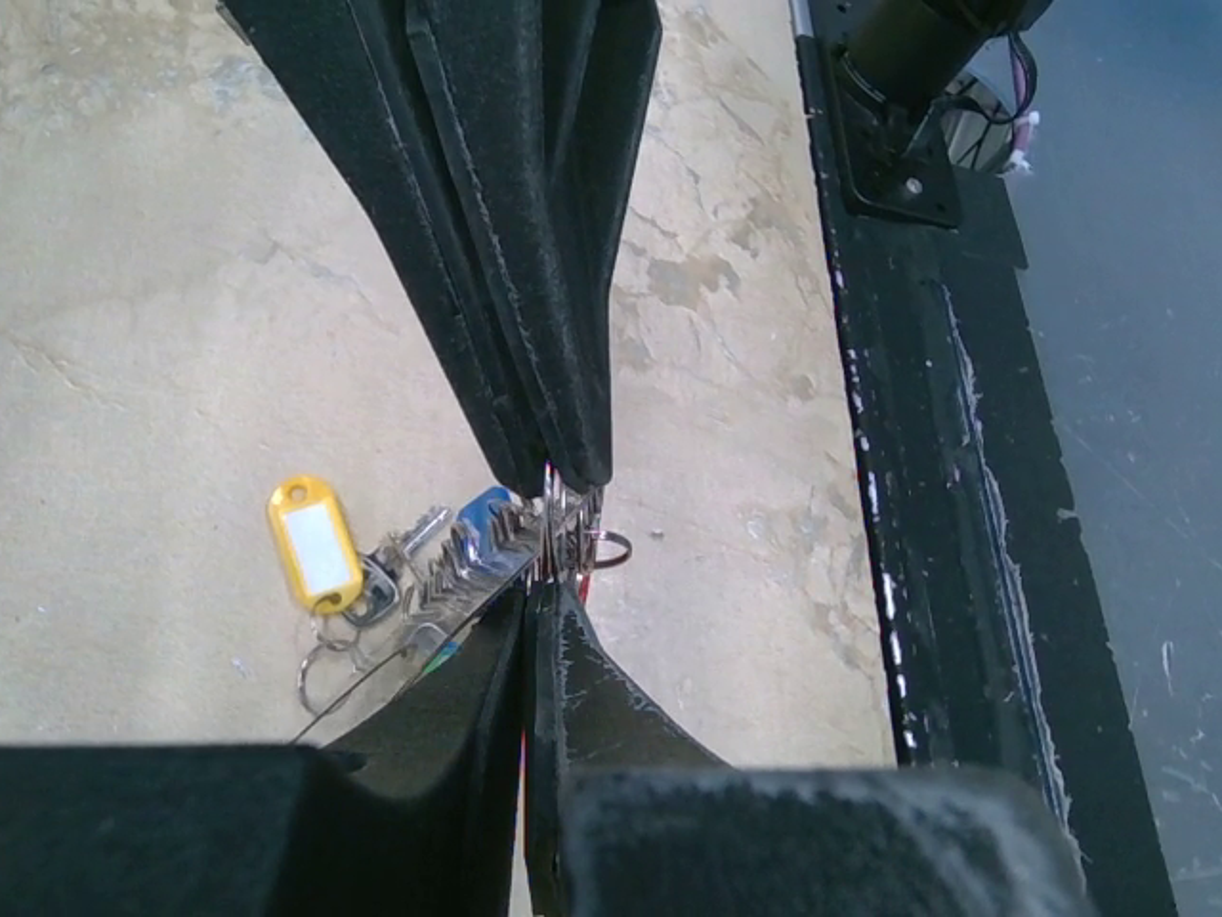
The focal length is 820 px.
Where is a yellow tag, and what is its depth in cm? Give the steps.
Pixel: (314, 543)
Opposite edges: (290, 478), (340, 614)
Size in the image = √((340 − 290)² + (614 − 478)²) = 145 px
Real size ≈ 5.1 cm
Distance from the camera = focal length × real size ÷ size in the image = 820 × 5.1 ÷ 145 = 28.8 cm
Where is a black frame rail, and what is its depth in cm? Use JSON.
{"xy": [909, 480], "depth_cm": 36.7}
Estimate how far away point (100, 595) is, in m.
0.248
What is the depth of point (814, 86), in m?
0.463
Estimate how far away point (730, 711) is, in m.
0.298
